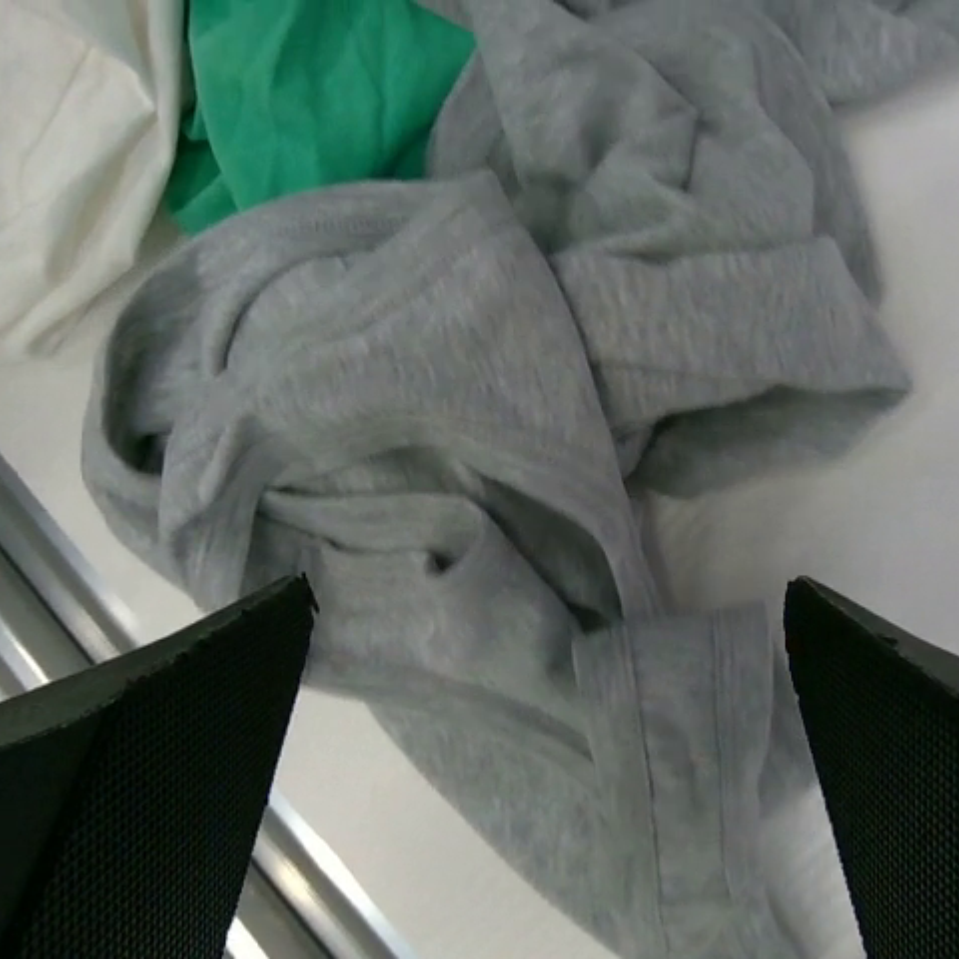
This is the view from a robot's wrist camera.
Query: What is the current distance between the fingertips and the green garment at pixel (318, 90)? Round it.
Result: ~6 in
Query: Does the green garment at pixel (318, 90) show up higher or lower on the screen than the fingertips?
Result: higher
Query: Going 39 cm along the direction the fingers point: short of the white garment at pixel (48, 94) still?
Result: no
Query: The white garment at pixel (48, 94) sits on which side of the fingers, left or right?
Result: left
